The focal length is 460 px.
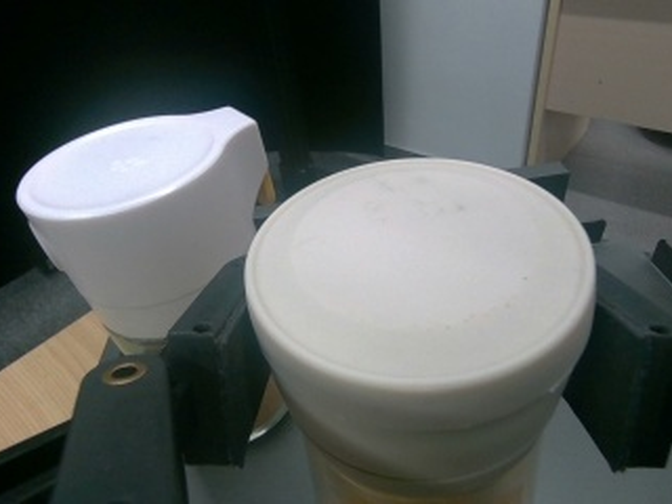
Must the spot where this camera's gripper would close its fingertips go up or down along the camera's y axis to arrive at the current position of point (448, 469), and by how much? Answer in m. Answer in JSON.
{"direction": "down", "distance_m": 0.023}

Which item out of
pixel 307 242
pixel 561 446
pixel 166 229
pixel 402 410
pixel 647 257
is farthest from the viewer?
pixel 647 257

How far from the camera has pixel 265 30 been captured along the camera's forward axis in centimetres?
153.3

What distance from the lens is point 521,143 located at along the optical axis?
154.4 cm

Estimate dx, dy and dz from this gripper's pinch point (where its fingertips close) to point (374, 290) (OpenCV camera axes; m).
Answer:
(-0.011, -0.003, -0.045)

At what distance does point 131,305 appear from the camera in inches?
4.63

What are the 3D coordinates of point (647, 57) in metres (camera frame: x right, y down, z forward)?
(0.794, -0.495, 1.105)

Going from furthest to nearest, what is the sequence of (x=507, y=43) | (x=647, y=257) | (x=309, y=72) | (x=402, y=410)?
(x=309, y=72)
(x=507, y=43)
(x=647, y=257)
(x=402, y=410)

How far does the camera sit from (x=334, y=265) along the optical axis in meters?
0.07

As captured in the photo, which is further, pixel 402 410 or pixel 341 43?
pixel 341 43

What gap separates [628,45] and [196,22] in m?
1.22

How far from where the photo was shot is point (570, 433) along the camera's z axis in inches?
7.31

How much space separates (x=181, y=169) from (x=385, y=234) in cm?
6.0

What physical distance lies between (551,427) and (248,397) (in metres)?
0.16

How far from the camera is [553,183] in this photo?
0.760 feet

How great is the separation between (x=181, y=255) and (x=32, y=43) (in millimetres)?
1366

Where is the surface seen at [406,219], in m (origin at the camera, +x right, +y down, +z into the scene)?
(0.012, -0.006, 0.078)

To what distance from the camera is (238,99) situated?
159.5 centimetres

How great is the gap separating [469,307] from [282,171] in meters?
1.80

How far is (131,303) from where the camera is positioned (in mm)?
117

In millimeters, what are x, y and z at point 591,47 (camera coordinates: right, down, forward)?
(692, -555, 1187)

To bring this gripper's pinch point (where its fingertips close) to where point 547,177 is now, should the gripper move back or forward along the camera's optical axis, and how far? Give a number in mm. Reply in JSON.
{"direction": "forward", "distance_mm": 119}

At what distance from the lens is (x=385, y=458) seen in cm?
6.5

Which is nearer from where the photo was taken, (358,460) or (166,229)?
(358,460)

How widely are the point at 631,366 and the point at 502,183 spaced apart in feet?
0.12

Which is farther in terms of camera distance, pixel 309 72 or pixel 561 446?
pixel 309 72

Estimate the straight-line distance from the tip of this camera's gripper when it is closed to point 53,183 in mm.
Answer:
98
